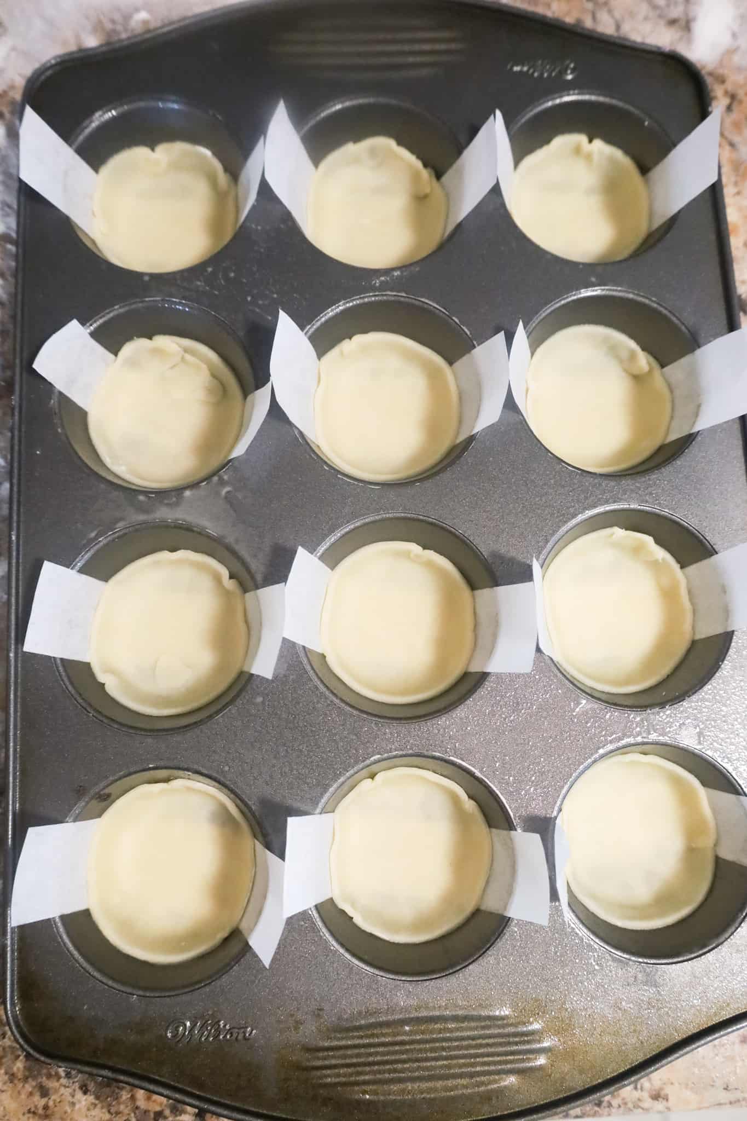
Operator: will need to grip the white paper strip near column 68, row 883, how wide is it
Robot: 2.7cm
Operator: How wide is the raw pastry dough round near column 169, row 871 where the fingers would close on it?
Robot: 5.2cm
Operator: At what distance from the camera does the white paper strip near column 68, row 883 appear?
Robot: 29.9cm
